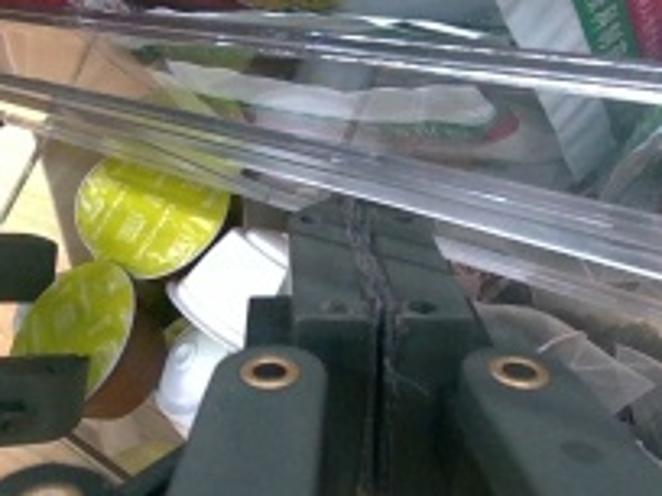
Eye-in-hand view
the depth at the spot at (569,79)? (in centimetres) That's 7.2 cm.
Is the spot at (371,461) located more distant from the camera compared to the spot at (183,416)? No.
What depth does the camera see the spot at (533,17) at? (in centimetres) That's 9.0 cm.
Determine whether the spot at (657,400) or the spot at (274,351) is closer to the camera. Closer: the spot at (274,351)
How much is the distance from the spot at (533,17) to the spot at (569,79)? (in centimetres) About 2.1 cm, straight-line.
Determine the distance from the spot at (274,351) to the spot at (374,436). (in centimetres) Straight line: 1.8 cm.
